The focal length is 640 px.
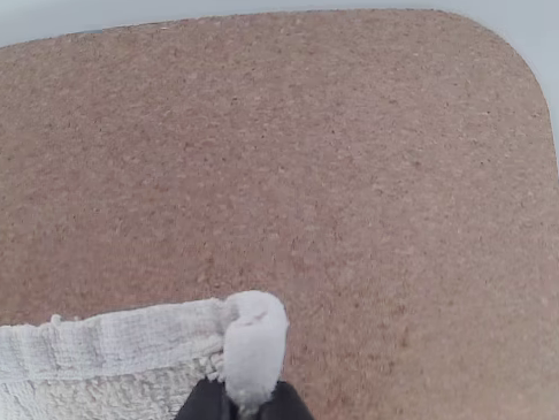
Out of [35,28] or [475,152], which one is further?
[35,28]

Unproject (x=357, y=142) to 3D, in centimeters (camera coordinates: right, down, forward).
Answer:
(2.5, -2.2, 19.9)

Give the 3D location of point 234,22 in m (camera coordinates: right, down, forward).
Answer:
(-0.015, -0.065, 0.209)

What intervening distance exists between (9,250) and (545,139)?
0.187 metres

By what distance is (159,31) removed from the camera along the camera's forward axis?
0.687 feet

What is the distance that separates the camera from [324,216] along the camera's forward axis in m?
0.195

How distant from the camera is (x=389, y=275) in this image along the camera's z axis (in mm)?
191

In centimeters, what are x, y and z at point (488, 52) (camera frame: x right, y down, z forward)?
(7.3, -5.6, 20.3)

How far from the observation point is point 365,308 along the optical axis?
19.0 cm

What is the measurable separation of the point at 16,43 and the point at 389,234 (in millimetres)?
157

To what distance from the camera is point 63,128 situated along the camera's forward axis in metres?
0.206

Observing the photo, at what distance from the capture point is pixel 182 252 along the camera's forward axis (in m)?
0.197

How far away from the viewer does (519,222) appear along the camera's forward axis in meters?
0.192

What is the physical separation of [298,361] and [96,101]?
0.109m

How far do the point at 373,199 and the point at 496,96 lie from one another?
0.188 feet

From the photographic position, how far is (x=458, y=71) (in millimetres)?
202

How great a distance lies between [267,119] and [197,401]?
0.433ft

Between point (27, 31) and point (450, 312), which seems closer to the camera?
point (450, 312)

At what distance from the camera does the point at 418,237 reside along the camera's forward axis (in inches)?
7.58

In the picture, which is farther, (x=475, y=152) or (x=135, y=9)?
(x=135, y=9)

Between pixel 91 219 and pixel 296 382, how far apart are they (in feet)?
0.276
